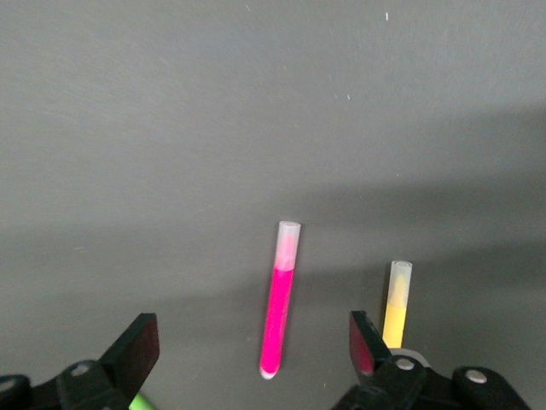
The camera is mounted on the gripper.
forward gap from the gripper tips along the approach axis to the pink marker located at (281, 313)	10 centimetres.
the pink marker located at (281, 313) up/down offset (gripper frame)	Down 3 centimetres.
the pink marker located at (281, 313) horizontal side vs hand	Right.
